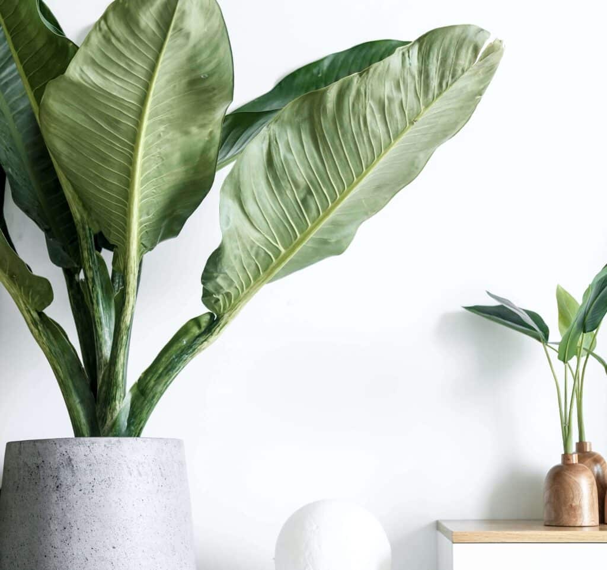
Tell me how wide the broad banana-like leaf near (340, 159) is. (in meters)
0.189 m
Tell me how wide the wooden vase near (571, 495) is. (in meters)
0.088 m
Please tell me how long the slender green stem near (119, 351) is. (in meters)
0.255 m
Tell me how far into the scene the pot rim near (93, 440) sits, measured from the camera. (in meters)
1.506 m
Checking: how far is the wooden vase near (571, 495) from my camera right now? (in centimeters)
174.3 cm
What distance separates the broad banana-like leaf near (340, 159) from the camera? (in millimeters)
1489 mm
